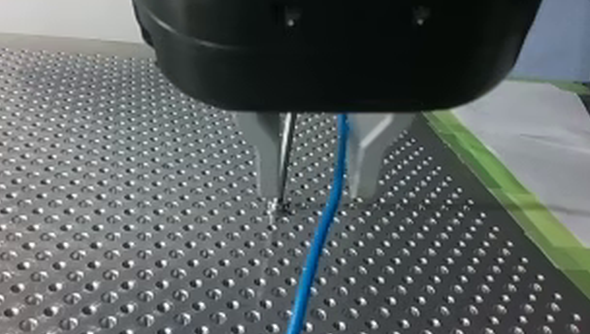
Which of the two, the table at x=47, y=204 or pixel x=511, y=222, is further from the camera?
Pixel x=511, y=222 is further away.
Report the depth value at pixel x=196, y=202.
I'd estimate 439 mm.
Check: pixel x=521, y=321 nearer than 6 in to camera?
No.
